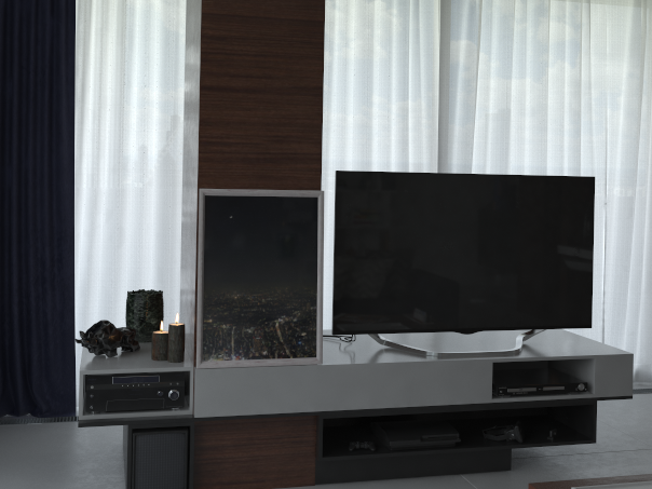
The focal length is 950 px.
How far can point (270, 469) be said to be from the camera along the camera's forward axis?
12.9 feet

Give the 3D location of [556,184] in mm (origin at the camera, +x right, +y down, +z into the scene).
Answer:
(1053, -275, 4290)

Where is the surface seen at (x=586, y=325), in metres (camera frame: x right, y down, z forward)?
(1.20, 0.37, 4.37)

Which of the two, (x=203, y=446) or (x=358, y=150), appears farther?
(x=358, y=150)

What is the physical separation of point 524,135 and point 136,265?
7.79 ft

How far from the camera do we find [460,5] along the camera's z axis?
18.1ft

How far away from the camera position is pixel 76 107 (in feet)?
16.6

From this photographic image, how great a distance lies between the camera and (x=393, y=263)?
4.14 metres

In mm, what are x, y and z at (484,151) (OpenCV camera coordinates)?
(939, -551, 5594)

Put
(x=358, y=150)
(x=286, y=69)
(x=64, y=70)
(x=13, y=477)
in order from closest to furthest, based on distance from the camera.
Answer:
1. (x=286, y=69)
2. (x=13, y=477)
3. (x=64, y=70)
4. (x=358, y=150)

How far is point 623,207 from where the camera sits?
5841 mm

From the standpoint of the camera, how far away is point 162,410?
3845 mm

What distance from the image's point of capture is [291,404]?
3.88 m

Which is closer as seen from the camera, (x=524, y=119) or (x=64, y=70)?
(x=64, y=70)

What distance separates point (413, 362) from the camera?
398cm

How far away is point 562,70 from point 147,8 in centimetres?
247

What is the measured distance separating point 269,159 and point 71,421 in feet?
6.48

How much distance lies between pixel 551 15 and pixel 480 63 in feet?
1.83

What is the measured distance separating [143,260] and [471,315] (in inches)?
75.8

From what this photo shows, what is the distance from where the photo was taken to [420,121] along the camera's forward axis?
5.52 m

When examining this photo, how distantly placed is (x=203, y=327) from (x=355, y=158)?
6.53ft

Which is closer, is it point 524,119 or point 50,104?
point 50,104

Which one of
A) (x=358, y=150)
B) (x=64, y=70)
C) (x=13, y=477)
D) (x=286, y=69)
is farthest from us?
(x=358, y=150)
